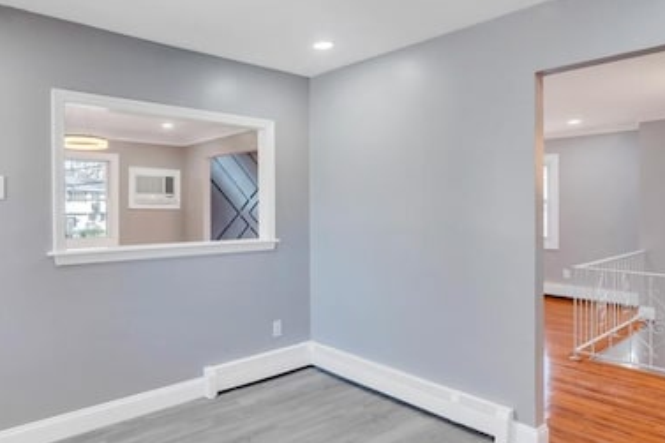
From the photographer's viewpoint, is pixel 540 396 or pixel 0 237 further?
pixel 540 396

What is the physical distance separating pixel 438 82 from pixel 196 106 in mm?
1692

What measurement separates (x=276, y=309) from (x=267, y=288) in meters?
0.21

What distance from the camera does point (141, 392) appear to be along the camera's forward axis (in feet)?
9.83

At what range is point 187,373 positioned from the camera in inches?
128

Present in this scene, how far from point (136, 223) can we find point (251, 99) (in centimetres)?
377

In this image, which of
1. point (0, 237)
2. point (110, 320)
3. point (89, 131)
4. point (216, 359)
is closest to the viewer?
point (0, 237)

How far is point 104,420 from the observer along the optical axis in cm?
278

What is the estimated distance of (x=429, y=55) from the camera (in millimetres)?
3321

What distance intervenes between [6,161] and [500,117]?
292 cm

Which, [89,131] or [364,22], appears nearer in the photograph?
[364,22]

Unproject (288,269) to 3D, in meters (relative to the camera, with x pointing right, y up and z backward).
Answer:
(-0.41, -0.40, -3.99)

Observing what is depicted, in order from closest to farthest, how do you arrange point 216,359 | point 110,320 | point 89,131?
point 110,320
point 216,359
point 89,131

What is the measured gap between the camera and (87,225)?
6056mm

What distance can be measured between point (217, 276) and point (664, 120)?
6.00 m

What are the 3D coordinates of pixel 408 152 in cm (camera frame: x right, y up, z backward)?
(51, 50, -347)

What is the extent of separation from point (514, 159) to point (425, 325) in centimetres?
125

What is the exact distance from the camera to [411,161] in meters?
3.46

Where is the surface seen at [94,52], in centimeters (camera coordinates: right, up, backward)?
(-151, 107, -269)

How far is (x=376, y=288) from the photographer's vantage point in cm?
372

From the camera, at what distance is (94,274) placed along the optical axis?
274 cm

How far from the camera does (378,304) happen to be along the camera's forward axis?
3714mm

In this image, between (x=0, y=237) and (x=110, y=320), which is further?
(x=110, y=320)
